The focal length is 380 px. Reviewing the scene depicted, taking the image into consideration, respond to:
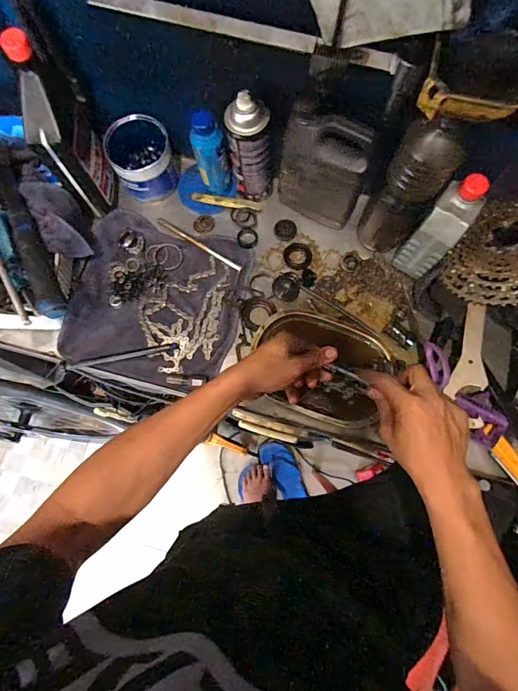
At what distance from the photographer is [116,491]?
1.223 ft

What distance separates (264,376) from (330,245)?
0.995 feet

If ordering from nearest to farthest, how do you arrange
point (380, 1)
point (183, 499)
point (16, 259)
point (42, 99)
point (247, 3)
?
point (380, 1), point (247, 3), point (42, 99), point (16, 259), point (183, 499)

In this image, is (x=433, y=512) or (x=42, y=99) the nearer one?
(x=433, y=512)

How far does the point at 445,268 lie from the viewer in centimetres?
59.6

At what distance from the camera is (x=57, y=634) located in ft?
0.79

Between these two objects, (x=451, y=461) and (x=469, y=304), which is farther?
(x=469, y=304)

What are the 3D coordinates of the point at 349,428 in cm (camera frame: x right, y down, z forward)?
(13.3, 12.2, 55.5)

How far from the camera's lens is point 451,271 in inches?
23.03

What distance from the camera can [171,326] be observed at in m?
0.61

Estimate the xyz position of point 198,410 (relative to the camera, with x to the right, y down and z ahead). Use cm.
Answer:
(-6.9, 7.3, 42.8)

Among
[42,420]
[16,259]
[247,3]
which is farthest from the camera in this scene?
[42,420]

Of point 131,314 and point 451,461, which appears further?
point 131,314

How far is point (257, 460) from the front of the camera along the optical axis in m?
1.33

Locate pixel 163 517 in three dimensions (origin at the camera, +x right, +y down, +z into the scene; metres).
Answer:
(-0.322, 0.577, 1.265)

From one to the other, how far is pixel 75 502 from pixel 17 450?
1275 mm

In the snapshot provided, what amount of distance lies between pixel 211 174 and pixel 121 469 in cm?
46.6

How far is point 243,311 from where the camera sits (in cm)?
61.2

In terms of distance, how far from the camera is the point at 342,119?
483 mm

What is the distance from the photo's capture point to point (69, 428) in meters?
1.22

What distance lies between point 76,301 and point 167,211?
8.59 inches

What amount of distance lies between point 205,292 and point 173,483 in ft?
2.94

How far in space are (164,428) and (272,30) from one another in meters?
0.47
